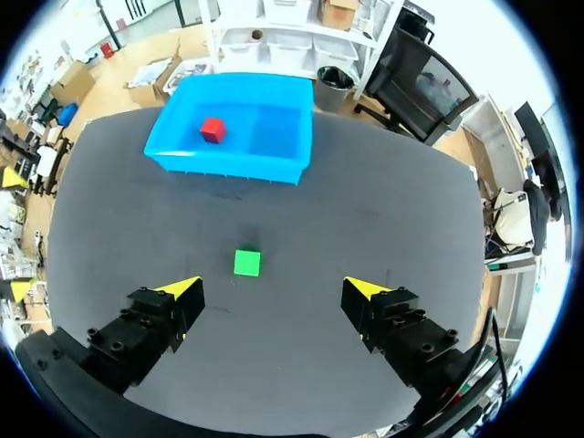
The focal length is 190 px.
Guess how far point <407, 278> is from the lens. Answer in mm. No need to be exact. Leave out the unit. 251
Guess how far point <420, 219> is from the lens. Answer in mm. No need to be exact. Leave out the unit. 277
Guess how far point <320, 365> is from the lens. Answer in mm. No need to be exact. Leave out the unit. 215
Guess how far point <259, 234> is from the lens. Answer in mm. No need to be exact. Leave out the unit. 258
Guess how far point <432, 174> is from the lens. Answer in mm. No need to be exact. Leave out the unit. 303
